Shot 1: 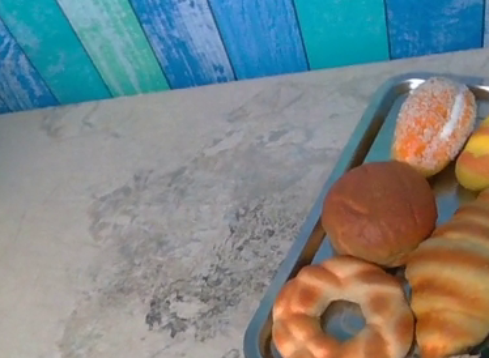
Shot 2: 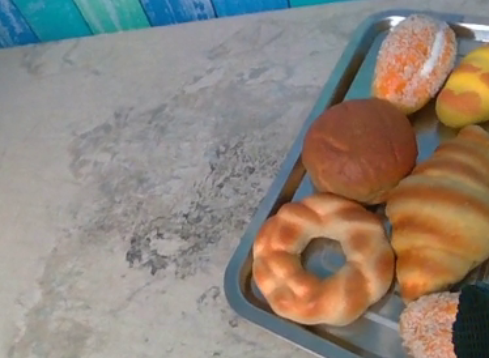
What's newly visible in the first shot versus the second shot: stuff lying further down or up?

Up

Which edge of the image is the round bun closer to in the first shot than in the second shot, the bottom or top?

Bottom

